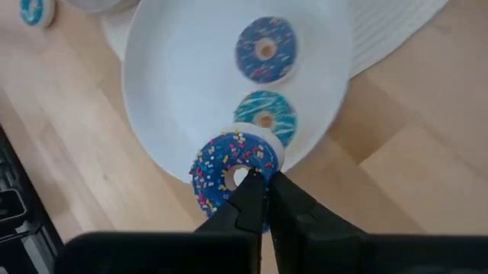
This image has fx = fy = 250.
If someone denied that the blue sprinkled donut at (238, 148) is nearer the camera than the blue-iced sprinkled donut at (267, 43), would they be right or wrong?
Wrong.
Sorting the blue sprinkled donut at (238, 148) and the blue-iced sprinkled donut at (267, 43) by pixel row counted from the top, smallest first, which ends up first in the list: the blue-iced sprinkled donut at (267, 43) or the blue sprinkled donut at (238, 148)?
The blue-iced sprinkled donut.
